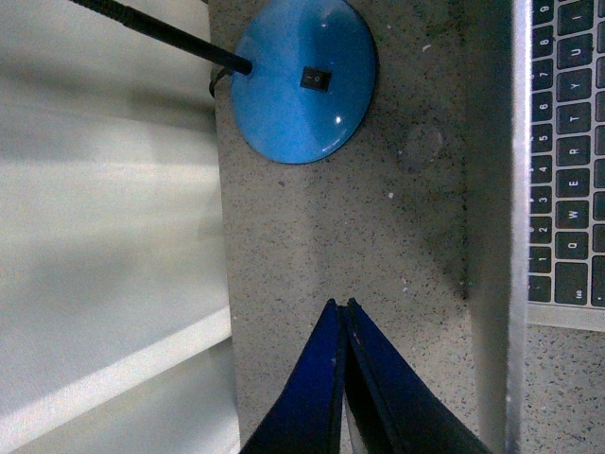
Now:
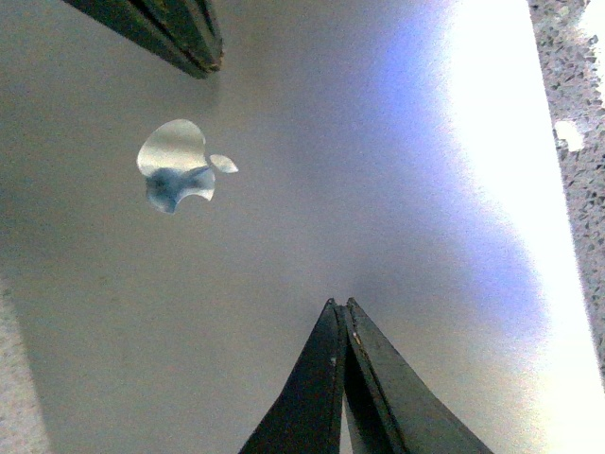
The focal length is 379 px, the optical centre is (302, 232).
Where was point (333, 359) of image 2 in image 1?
on the gripper
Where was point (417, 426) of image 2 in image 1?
on the gripper
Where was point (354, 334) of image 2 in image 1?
on the gripper
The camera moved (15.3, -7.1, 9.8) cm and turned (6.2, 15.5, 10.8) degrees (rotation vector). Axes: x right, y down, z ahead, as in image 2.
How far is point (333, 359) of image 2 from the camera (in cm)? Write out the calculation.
Match in image 1: it moves with the camera, so can't triangulate
Depth ~ 7.5 cm
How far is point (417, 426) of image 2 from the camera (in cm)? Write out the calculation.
Match in image 1: it moves with the camera, so can't triangulate
Depth ~ 6.1 cm
